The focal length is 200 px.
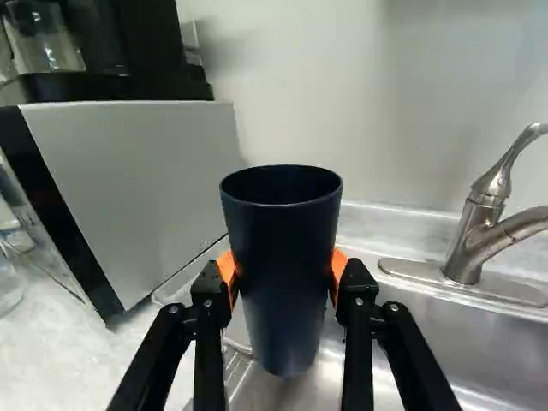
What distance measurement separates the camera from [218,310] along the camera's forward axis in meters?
0.12

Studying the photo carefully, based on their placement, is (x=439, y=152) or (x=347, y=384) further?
(x=439, y=152)

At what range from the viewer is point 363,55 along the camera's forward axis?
1.247 feet

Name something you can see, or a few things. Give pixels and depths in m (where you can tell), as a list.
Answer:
- tray (182,281): 0.406 m
- dark blue cup (282,257)

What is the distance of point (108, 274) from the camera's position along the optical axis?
287 mm

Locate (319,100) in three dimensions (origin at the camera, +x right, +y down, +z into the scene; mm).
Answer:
(82, -246, 445)

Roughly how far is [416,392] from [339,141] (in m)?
0.45

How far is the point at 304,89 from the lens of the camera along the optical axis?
449mm

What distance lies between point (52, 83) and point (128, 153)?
10.6cm

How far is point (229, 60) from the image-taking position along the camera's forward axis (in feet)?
1.61

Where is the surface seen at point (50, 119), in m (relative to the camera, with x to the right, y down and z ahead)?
(-0.248, -0.100, 0.209)

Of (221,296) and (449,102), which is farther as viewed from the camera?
(449,102)

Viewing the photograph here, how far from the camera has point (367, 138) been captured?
435 millimetres

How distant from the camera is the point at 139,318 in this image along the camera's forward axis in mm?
337

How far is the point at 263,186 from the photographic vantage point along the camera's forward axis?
0.16m

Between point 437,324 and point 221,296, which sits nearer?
point 221,296

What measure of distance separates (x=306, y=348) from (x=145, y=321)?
31.7cm
